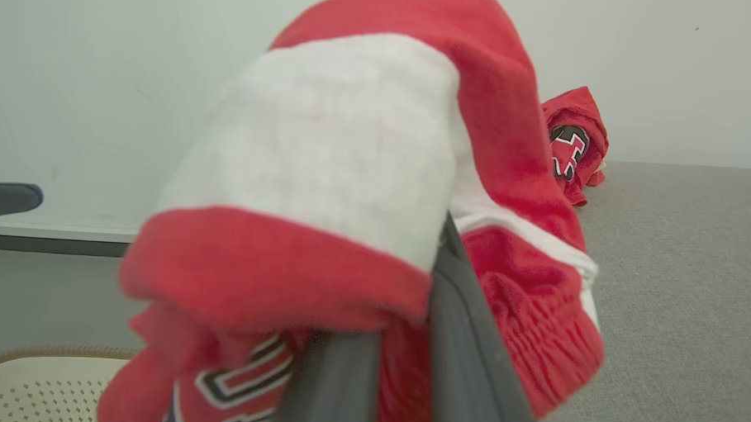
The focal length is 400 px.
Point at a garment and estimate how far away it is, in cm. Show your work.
Location: (570, 110)
Opposite edges: (568, 91), (586, 184)
Size in pixels = sqrt((586 - 568)**2 + (184 - 91)**2) = 95 px
Physical size ~ 10.4 cm
Depth = focal length * physical size / size in pixels = 400 * 10.4 / 95 = 43.8 cm
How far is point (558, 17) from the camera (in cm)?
66.6
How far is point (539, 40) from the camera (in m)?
0.68
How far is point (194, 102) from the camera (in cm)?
71.3
